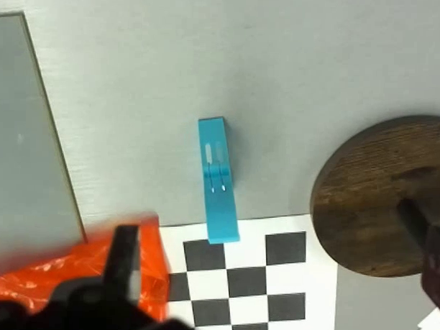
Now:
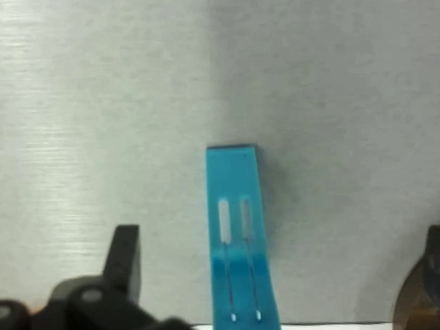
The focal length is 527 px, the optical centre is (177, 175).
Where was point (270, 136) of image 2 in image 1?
[230, 111]
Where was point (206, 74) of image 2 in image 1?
[195, 82]
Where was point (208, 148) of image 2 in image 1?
[199, 120]
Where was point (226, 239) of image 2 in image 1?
[209, 161]
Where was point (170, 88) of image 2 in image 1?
[177, 90]
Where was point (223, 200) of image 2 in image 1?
[207, 144]
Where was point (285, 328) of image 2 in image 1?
[248, 221]
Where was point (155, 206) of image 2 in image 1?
[172, 153]
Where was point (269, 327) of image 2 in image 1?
[227, 194]
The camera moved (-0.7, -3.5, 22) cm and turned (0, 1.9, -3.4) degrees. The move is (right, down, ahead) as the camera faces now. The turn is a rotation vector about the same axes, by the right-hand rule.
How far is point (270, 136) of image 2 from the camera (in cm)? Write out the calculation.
Match in image 1: (230, 111)
Lens distortion: small
Without the rotation = (230, 111) rotated by (0, -1.9, 3.4) degrees = (216, 114)
Disparity in x = 216 - 270 = -54 px
Pixels from centre = 216 - 177 = 39 px
Depth = (focal length * move right - pixels from centre * move ahead) / disparity = (527 * (-0.7) - 39 * 22) / (-54) = (-368.9 - 858) / (-54) = -1226.9 / (-54) = 22.7 cm
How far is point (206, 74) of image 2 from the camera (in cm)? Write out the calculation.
Match in image 1: (195, 82)
Lens distortion: small
Without the rotation = (195, 82) rotated by (0, -1.9, 3.4) degrees = (183, 83)
Disparity in x = 183 - 206 = -23 px
Pixels from centre = 183 - 177 = 6 px
Depth = (focal length * move right - pixels from centre * move ahead) / disparity = (527 * (-0.7) - 6 * 22) / (-23) = (-368.9 - 132) / (-23) = -500.9 / (-23) = 21.8 cm
